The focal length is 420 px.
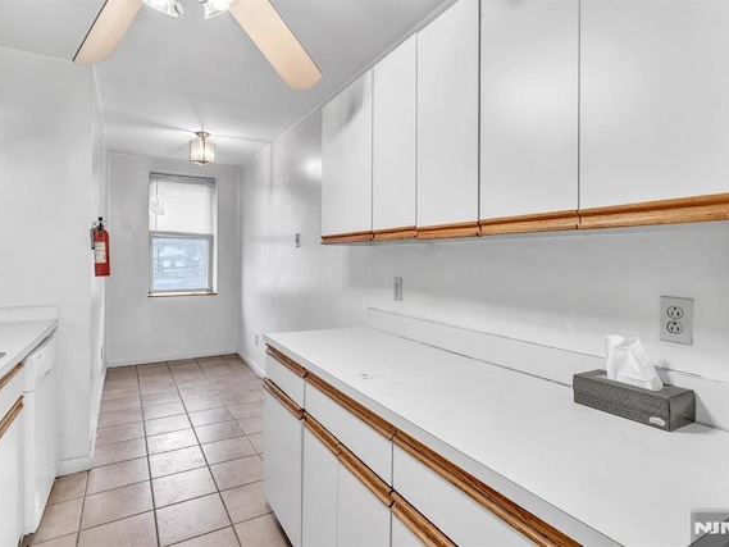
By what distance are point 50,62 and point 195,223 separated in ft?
9.45

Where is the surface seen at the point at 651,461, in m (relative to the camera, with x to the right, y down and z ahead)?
(0.58, 0.38, 0.85)

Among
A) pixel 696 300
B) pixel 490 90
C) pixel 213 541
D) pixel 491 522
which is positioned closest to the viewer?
pixel 491 522

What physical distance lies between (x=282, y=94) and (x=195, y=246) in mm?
2945

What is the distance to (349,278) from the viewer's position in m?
2.79

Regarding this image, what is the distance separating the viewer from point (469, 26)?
54.4 inches

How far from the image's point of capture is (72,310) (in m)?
2.54

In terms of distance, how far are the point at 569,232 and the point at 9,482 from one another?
7.28ft

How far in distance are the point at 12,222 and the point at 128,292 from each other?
102 inches

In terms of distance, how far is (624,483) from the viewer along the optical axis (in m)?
0.76

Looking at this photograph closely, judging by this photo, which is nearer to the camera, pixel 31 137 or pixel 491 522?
pixel 491 522

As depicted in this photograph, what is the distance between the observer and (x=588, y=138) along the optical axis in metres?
1.04

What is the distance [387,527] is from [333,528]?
1.23 ft

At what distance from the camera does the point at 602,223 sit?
1.02 metres

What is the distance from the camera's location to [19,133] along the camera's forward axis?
2.40m

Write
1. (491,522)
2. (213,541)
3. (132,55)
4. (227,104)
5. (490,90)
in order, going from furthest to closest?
(227,104)
(132,55)
(213,541)
(490,90)
(491,522)

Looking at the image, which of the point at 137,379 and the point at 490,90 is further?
the point at 137,379

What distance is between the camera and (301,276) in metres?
3.54

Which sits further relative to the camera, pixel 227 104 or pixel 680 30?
pixel 227 104

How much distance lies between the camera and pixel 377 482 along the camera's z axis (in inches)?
46.9

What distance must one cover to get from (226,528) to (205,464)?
693mm

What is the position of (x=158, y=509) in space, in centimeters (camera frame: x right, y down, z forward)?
(-109, 124, 218)

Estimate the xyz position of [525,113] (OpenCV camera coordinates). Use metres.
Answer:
(0.46, -0.46, 1.20)
